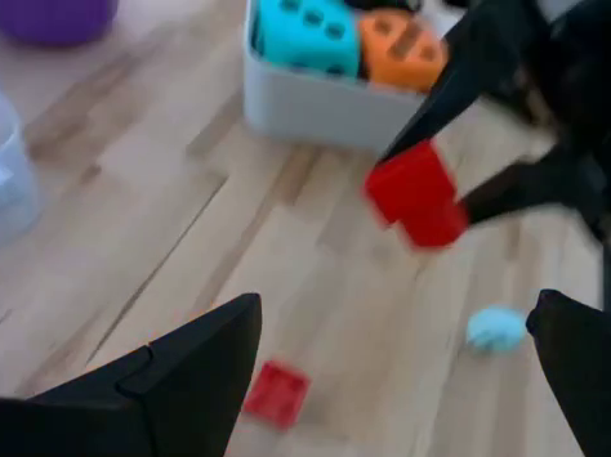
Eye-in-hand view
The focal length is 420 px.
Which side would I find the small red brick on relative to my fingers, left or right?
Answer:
Left, judging by the image.
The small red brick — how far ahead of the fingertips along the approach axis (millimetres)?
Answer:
It's 111 millimeters.
